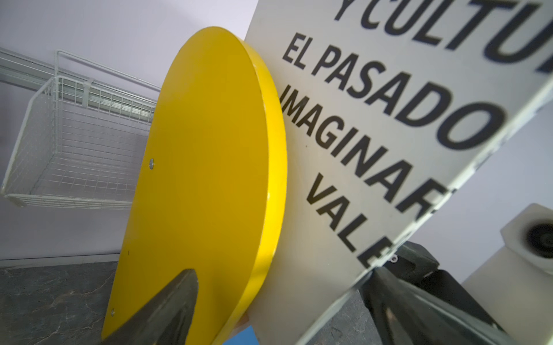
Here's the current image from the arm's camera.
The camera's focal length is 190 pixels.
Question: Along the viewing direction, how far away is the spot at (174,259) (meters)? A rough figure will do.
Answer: About 0.15 m

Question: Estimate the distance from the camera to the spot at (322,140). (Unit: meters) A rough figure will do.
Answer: About 0.09 m

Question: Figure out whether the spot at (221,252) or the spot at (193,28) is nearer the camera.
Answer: The spot at (221,252)

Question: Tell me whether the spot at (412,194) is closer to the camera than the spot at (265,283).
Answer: Yes

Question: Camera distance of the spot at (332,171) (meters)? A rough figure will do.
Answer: About 0.08 m

